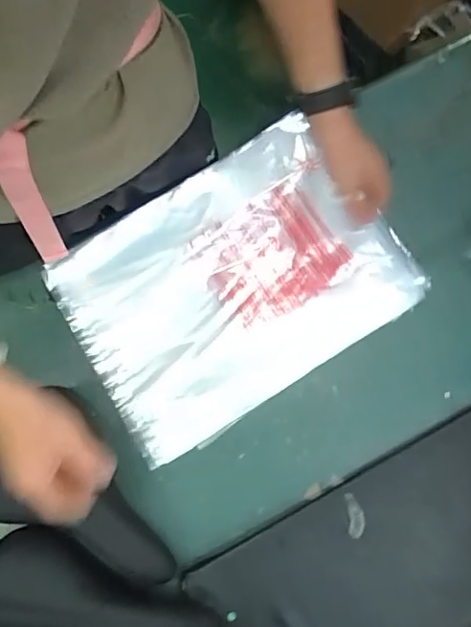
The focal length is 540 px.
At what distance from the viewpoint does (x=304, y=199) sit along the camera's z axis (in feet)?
2.431

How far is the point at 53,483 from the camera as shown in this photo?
1.495ft

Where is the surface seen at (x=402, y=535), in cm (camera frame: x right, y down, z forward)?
(19.7, 26.1, 63.8)

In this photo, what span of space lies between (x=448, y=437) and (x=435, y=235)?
0.281 m

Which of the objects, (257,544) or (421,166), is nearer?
(257,544)

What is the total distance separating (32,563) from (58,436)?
8.47 inches

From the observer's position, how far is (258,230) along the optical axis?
0.722 m

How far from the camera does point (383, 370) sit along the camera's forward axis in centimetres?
69.5

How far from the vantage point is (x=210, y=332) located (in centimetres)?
69.6

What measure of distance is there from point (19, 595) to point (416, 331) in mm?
561

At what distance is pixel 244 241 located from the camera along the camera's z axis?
2.363 ft

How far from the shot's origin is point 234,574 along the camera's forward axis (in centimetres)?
63.1

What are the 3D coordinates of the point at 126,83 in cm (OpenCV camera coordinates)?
(-10.0, -21.2, 49.4)

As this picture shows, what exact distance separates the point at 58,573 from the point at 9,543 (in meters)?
0.064

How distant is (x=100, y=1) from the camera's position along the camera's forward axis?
0.348 metres

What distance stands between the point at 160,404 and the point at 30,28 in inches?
17.99

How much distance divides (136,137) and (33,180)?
0.363 feet

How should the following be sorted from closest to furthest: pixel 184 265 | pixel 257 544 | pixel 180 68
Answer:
pixel 180 68
pixel 257 544
pixel 184 265

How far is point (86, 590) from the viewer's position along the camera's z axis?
58.2 cm

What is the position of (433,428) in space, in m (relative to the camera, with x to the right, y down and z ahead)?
(0.250, 0.145, 0.685)

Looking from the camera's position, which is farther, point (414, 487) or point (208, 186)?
point (208, 186)

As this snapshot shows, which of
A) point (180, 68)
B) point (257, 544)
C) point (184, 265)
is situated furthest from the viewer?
point (184, 265)

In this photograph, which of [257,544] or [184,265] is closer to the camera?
[257,544]
